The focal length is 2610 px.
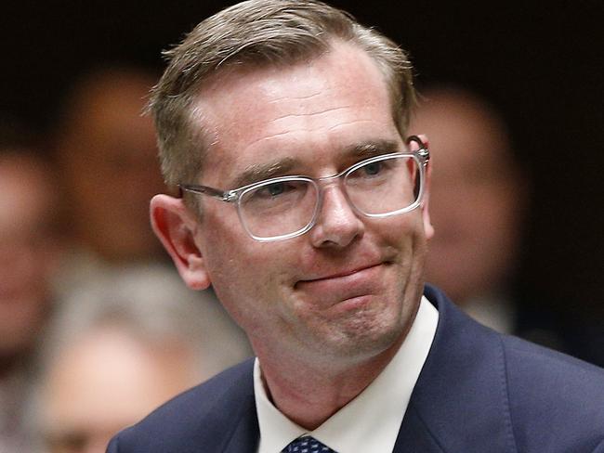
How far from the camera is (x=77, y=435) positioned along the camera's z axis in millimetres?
8492

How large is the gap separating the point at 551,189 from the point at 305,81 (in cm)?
455

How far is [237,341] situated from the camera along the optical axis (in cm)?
921

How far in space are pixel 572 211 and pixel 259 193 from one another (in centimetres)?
460

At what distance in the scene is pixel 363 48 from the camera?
567 cm

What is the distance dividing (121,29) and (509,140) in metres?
1.62

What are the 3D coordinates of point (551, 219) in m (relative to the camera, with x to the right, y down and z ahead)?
(0.94, -0.03, 9.81)

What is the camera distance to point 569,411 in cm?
496

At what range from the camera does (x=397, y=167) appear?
5.46m

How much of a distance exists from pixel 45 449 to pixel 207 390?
8.82ft

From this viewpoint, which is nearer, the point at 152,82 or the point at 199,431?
the point at 199,431

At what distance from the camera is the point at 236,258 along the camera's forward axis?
5449 mm

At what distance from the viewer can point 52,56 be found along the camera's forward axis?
10172 millimetres

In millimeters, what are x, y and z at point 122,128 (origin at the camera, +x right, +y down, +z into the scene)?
(-658, -359, 9570)

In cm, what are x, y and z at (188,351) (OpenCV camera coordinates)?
(-39, 43, 895)

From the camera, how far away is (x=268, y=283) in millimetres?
5336

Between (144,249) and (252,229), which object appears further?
(144,249)

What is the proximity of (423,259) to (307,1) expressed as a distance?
70 centimetres

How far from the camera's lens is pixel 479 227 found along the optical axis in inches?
360

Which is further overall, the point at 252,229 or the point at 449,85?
the point at 449,85

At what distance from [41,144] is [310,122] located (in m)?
4.84
